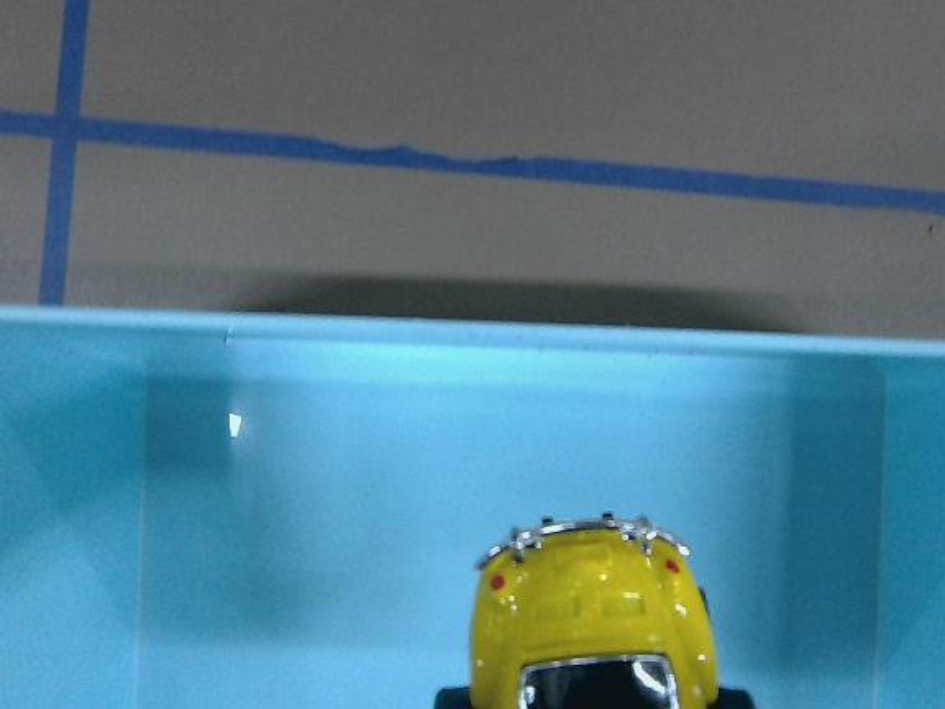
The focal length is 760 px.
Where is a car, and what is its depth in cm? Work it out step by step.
Location: (593, 617)
Edges: (474, 611), (707, 611)
Size in the image = 707 − 474 = 233 px
Real size ≈ 4.3 cm
Depth = focal length × real size / size in the image = 760 × 4.3 / 233 = 14.0 cm
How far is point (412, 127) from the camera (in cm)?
31.3
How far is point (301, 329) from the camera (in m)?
0.207
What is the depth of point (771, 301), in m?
0.314
